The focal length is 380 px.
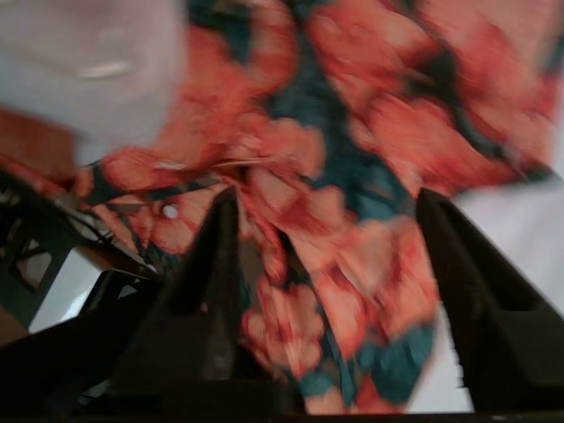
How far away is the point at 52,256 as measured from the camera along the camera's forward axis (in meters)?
0.507

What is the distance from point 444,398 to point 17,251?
0.550 m

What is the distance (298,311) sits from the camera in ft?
1.071

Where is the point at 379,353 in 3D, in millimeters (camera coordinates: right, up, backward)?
(73, -106, -278)

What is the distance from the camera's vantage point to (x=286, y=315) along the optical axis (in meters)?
0.337

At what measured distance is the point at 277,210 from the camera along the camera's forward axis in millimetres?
289

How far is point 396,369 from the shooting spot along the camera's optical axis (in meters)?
0.274

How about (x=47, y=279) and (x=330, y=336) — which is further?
(x=47, y=279)

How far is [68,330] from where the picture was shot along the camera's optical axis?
1.192 ft

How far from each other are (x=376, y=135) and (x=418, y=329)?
13.7 centimetres

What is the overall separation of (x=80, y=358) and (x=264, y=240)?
0.640ft

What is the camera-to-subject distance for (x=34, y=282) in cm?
52.1

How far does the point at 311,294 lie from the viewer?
0.311 meters

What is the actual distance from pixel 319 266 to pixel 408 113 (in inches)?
5.02

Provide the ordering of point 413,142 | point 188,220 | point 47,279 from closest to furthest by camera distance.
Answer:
1. point 413,142
2. point 188,220
3. point 47,279

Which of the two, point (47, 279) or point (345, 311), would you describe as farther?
point (47, 279)

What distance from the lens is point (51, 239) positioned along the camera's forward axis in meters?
0.509

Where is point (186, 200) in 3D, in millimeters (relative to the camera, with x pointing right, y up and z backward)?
(-88, 11, -354)

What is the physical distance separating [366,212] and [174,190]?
0.621ft

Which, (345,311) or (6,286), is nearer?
(345,311)

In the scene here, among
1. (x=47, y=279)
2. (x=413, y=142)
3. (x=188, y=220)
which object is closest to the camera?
(x=413, y=142)

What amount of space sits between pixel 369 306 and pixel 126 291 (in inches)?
12.82

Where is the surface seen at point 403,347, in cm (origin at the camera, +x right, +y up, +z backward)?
(8.8, -9.8, -26.8)
